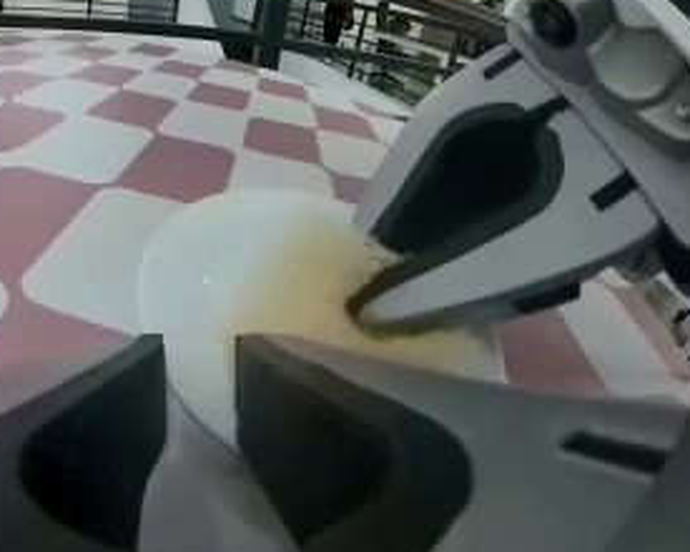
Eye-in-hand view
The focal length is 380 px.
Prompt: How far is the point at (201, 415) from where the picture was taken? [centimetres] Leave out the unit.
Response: 12

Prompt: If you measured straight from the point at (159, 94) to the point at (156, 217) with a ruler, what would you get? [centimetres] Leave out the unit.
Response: 21

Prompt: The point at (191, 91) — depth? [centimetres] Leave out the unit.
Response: 34

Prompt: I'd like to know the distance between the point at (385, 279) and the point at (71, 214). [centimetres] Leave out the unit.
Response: 15

